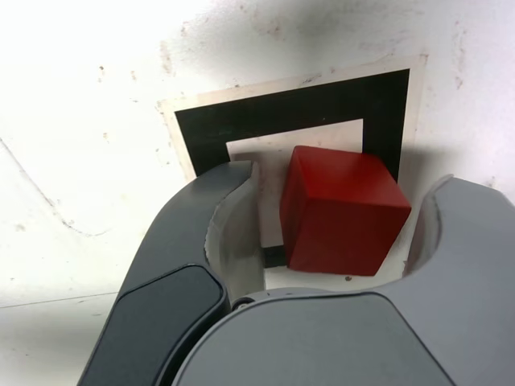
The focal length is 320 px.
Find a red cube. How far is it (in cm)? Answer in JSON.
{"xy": [346, 211], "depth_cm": 11.6}
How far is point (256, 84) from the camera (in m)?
0.127
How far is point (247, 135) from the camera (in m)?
0.140
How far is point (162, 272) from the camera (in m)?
0.073
